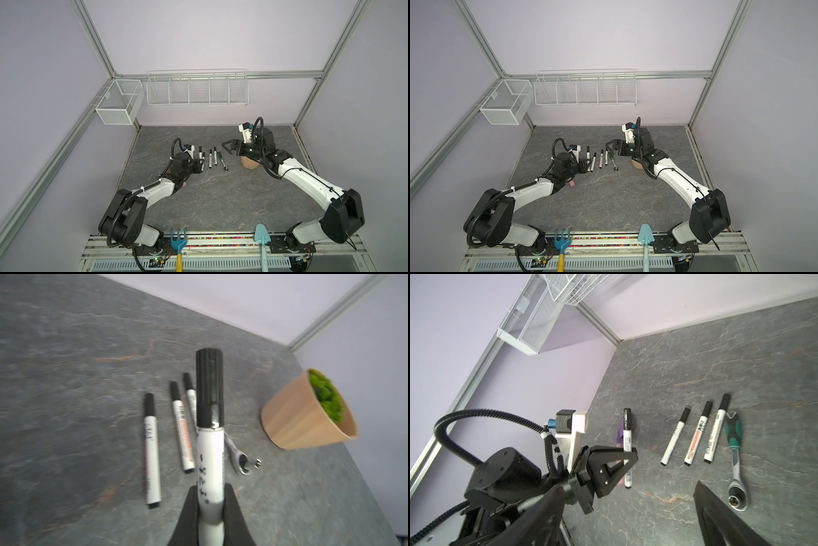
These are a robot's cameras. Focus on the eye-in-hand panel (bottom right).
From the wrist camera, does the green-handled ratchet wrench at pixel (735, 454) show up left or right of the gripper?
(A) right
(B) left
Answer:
(A)
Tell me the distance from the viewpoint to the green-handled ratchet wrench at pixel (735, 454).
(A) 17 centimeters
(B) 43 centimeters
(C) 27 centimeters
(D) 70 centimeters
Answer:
(C)
